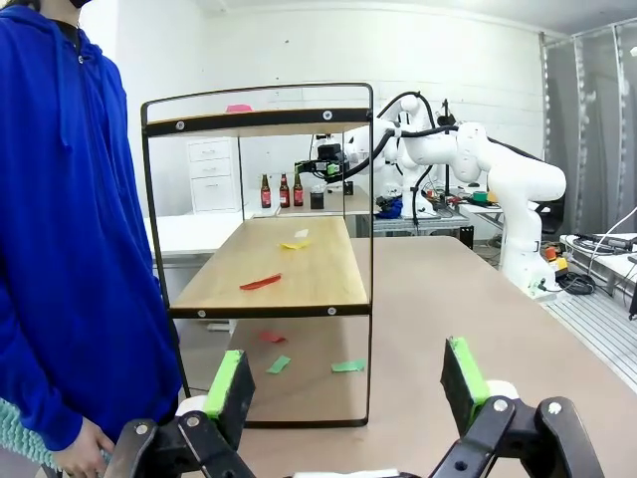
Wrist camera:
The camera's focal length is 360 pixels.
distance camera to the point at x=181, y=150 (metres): 2.7
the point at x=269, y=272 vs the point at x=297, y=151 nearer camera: point at x=269, y=272
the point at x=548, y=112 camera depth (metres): 3.8
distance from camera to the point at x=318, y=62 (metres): 3.6
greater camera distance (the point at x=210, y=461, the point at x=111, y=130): point at x=111, y=130
